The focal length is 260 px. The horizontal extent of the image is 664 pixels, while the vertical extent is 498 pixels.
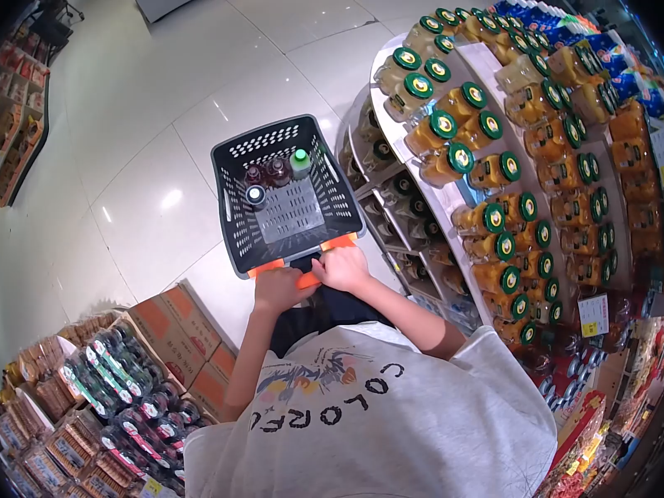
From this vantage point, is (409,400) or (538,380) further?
(538,380)

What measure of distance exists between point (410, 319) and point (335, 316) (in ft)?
0.49

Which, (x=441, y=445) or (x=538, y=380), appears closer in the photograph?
(x=441, y=445)

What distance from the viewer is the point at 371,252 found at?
140.2 centimetres

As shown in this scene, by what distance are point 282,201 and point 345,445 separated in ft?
3.82

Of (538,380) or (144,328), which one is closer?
(538,380)

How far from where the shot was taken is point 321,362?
323 mm

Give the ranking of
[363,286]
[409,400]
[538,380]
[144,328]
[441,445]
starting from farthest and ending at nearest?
[144,328] > [538,380] > [363,286] > [409,400] > [441,445]

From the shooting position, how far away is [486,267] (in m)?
0.61

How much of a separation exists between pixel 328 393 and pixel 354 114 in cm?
98.3

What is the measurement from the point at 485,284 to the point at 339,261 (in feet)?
1.43

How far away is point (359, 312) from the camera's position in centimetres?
47.7

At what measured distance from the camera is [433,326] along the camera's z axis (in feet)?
1.22

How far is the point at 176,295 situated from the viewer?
1.11 meters

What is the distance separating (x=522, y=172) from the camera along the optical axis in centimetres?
48.9

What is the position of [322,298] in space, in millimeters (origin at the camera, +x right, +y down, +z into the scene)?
(-21, 106, 541)

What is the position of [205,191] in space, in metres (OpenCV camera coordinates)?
(-0.719, -0.337, 1.306)

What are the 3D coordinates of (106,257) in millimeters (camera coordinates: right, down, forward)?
(-1434, 36, 1148)

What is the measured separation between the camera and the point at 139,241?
1204 millimetres

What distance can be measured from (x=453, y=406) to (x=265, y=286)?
0.34 metres

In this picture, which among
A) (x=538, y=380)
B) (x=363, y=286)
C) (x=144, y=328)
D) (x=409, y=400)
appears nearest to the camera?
(x=409, y=400)

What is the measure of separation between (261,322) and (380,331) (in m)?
0.20

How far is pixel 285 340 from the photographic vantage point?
48.5 centimetres
